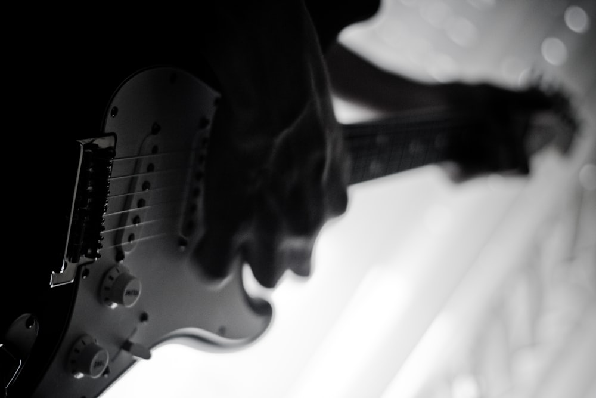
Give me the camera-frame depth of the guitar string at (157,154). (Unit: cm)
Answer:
47.7
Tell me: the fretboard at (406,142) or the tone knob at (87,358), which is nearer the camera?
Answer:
tone knob
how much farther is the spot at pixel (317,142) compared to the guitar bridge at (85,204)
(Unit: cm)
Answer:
11.0
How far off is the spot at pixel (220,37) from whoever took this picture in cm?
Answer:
48.6
